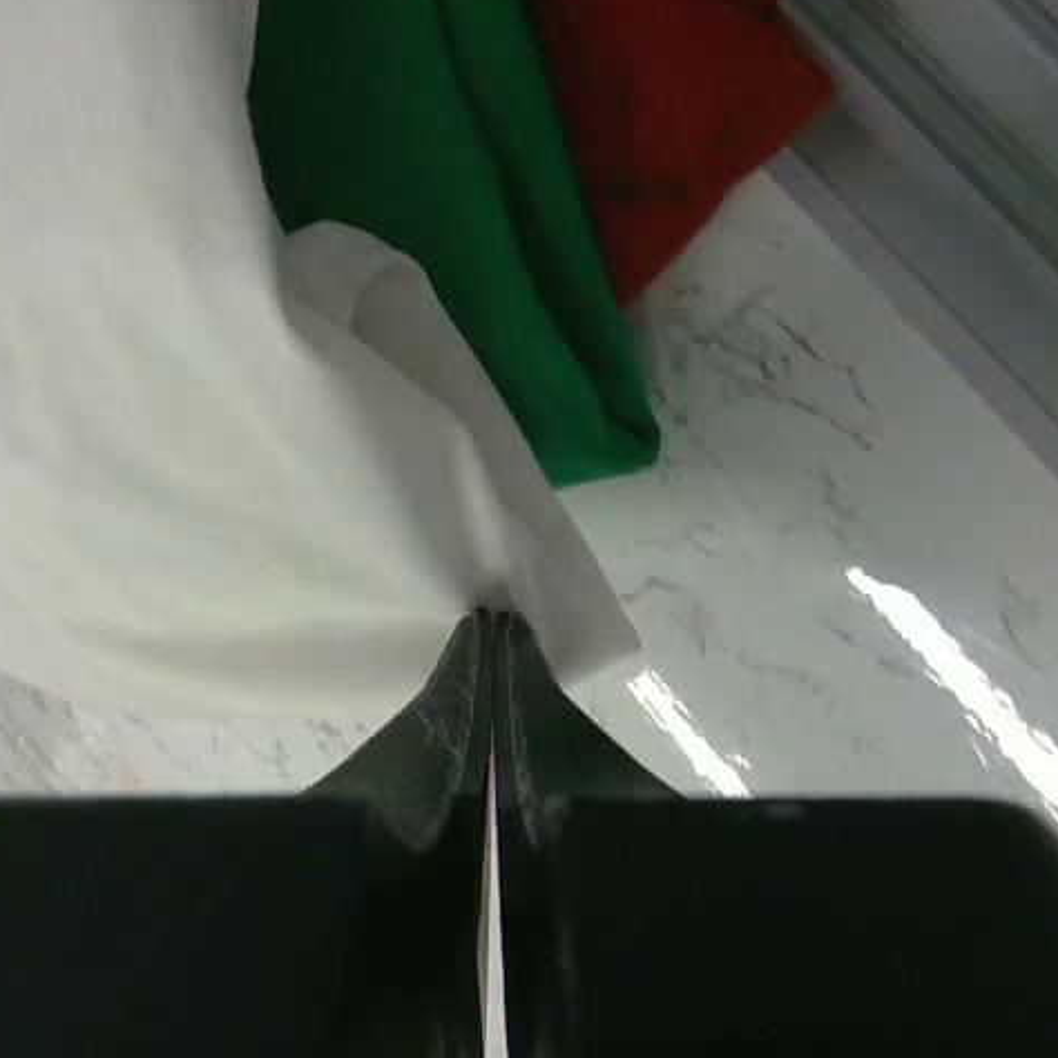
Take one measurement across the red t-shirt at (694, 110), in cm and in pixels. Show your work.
Physical size ~ 3.8 cm
Endpoints: (573, 149), (822, 71)
Apparent size = sqrt((822 - 573)**2 + (149 - 71)**2) = 261 px
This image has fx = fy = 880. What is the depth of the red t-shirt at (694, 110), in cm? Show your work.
Depth = focal length * physical size / apparent size = 880 * 3.8 / 261 = 12.8 cm
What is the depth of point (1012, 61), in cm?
11.1
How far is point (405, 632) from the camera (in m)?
0.150
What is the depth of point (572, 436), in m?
0.153
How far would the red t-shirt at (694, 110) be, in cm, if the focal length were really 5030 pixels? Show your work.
Depth = focal length * physical size / apparent size = 5030 * 3.8 / 261 = 73.2 cm
